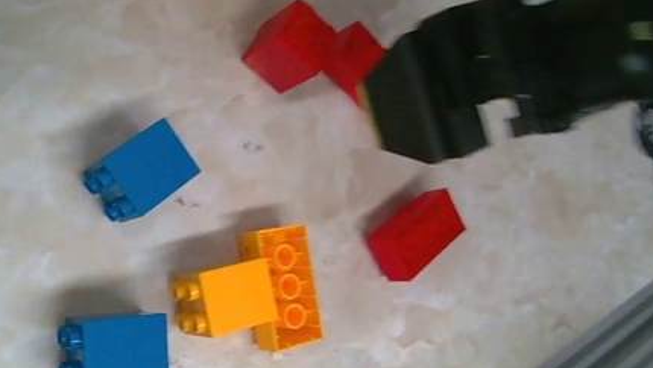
<question>the lone red brick how wide
A rough figure will do. Tell me briefly.</question>
<answer>The lone red brick measures 37 mm across.</answer>
